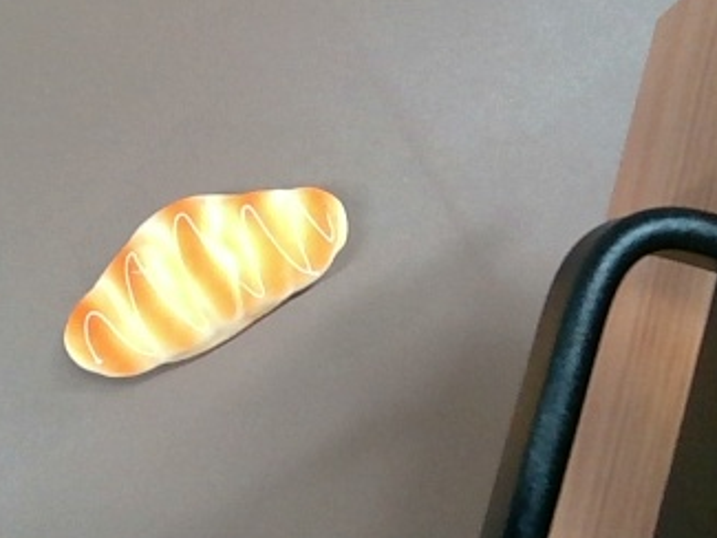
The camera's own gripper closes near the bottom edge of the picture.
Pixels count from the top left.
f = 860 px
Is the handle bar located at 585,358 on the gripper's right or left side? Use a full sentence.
Relative to my fingers, the handle bar located at 585,358 is on my right.
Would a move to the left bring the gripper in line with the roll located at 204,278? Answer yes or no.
yes
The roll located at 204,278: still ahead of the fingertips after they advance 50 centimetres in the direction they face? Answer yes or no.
no
